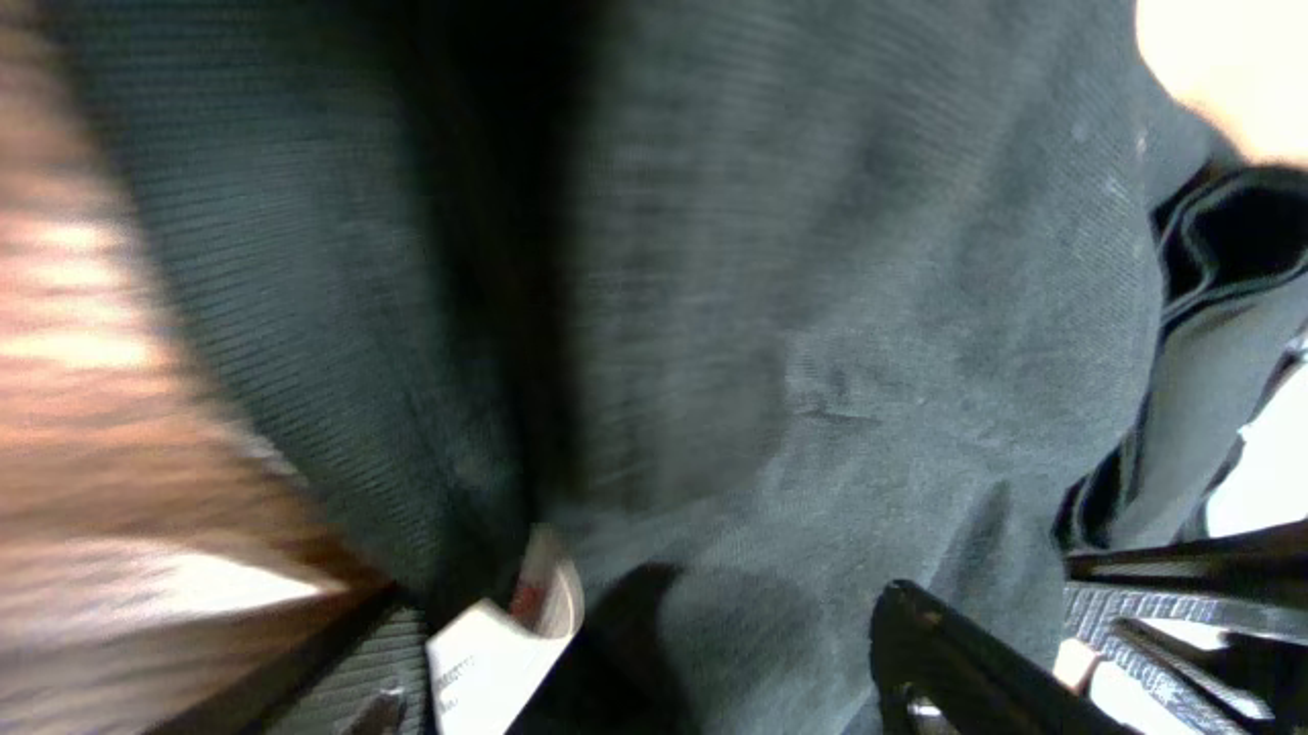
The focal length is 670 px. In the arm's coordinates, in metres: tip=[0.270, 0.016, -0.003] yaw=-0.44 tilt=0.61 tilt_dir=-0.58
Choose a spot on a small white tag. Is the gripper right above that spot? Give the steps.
Small white tag: at (497, 650)
Where the gripper would land: (624, 571)
Error right in the picture ≈ -0.021 m
Error up in the picture ≈ -0.004 m
Picture right, in the arm's axes = (cos(yaw), sin(yaw)) = (cos(-0.44), sin(-0.44)) = (0.905, -0.426)
Picture up, in the arm's axes = (-sin(yaw), cos(yaw)) = (0.426, 0.905)
Move = error right × picture right + error up × picture up = -0.021 × (0.905, -0.426) + (-0.004) × (0.426, 0.905) = (-0.021, 0.005) m
New position = tip + move = (0.270, 0.016) + (-0.021, 0.005) = (0.249, 0.021) m
Length of the move = √((-0.021)² + 0.005²) = 0.022 m
Lined up (within 0.02 m)? 0.022 ≥ 0.02, so no
